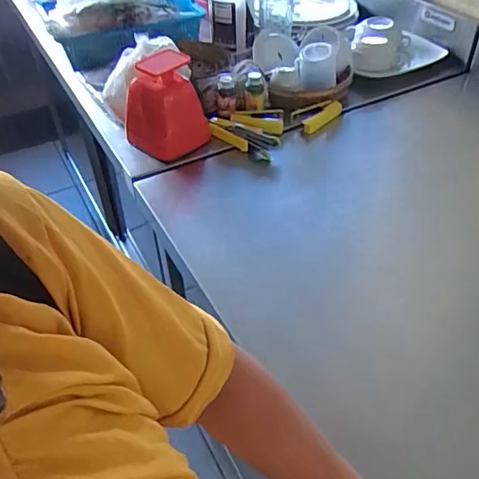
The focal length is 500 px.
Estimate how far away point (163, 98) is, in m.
0.84
